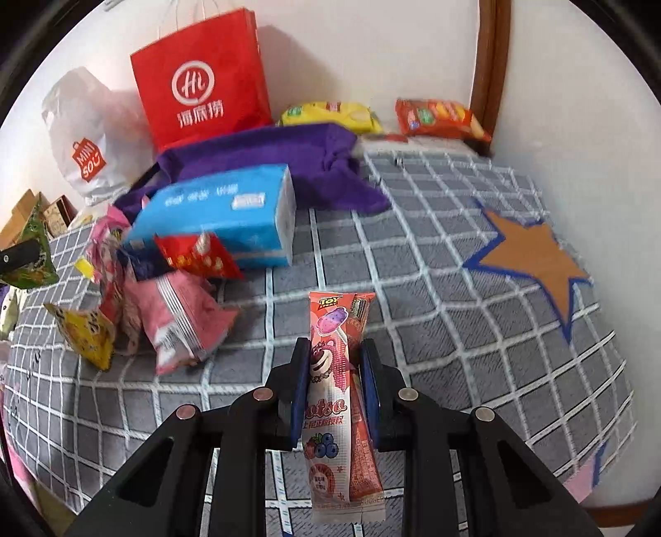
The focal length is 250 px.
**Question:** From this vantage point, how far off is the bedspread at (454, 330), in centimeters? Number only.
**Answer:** 16.3

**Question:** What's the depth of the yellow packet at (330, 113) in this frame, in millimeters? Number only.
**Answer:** 386

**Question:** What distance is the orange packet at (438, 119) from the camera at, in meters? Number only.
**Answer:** 0.395

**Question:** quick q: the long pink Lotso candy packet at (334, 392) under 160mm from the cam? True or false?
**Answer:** True.

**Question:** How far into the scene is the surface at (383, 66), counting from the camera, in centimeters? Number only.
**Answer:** 38.1

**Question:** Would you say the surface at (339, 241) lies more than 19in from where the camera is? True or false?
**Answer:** False.

